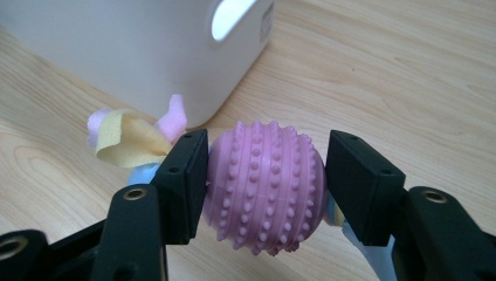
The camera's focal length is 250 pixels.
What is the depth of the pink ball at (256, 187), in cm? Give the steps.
Actual size ≈ 4.6 cm
Endpoints: (209, 181), (326, 196)
Size in pixels = sqrt((326 - 209)^2 + (196 - 181)^2) = 118 px
Distance = focal length * actual size / size in pixels = 250 * 4.6 / 118 = 9.7 cm
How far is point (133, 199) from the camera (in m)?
0.068
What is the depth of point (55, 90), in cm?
26.8
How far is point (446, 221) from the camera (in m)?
0.060
